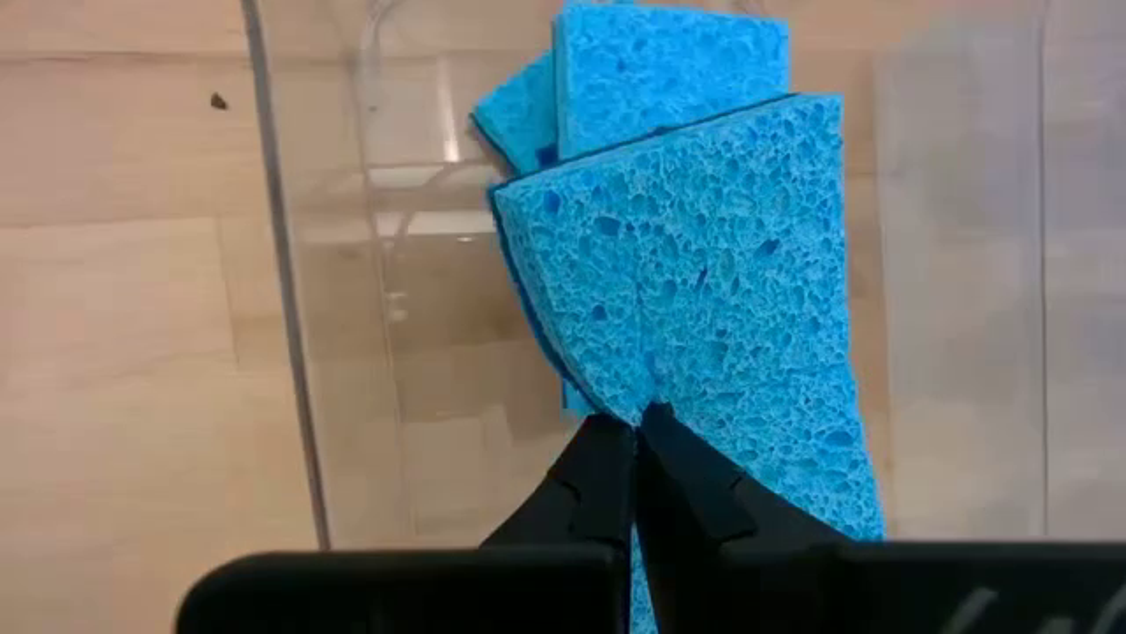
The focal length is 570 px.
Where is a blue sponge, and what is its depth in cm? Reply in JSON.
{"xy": [662, 67], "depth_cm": 12.8}
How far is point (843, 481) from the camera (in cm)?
11.6
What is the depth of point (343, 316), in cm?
18.2
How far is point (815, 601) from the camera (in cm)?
3.9
